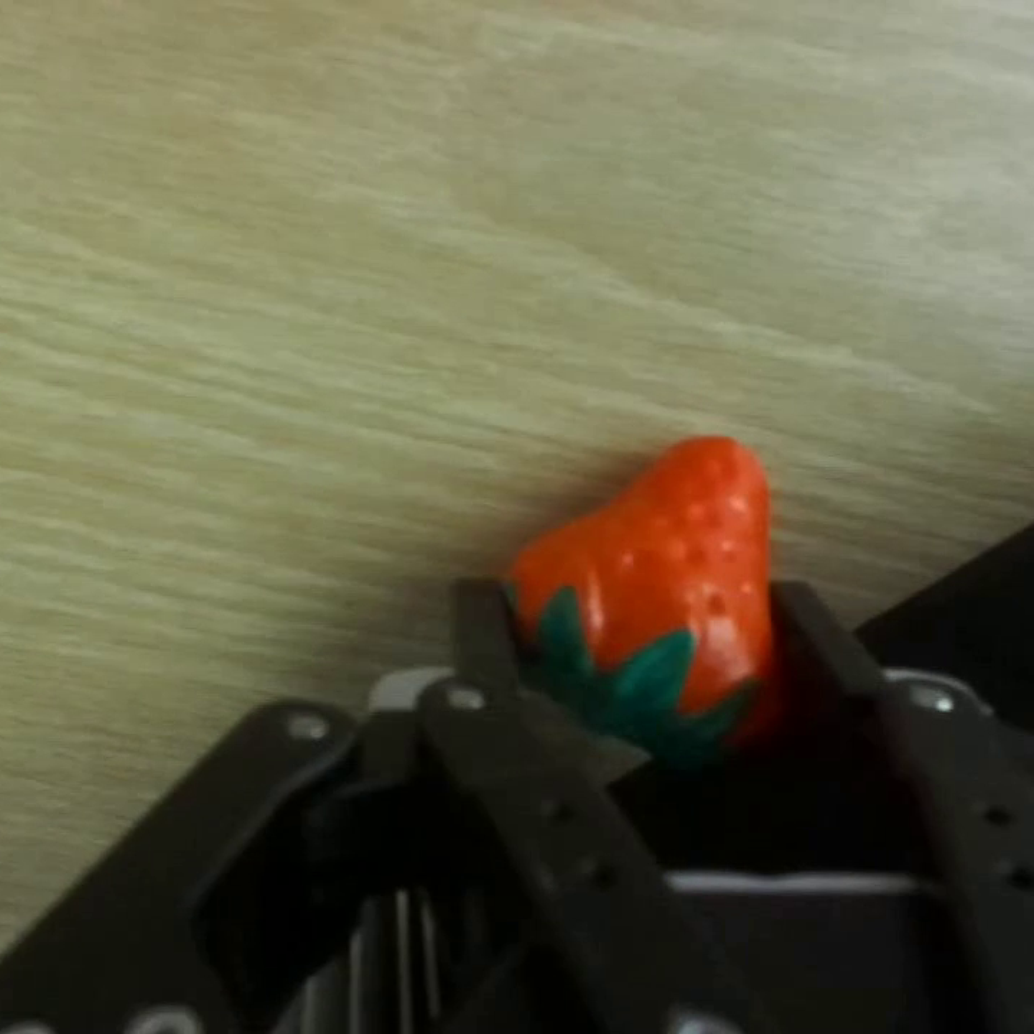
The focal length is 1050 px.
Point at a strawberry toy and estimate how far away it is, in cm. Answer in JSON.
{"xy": [679, 552], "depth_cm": 14.7}
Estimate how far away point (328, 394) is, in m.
0.174
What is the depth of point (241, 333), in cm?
17.0
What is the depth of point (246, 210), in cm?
16.5
